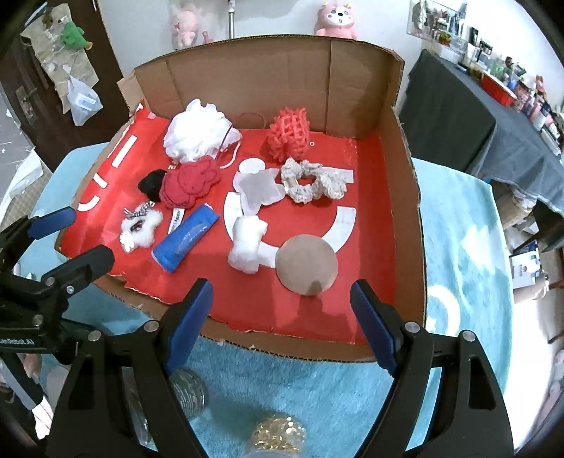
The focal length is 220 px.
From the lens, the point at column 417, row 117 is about 0.787 m away.
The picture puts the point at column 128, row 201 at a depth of 0.236 m.
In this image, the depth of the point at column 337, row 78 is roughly 0.202 m.
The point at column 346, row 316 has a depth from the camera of 0.165 m.
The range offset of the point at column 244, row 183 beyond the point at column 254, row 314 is 0.054 m.
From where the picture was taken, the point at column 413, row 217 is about 0.134 m away.
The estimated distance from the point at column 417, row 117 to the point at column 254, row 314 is 1.077 m.
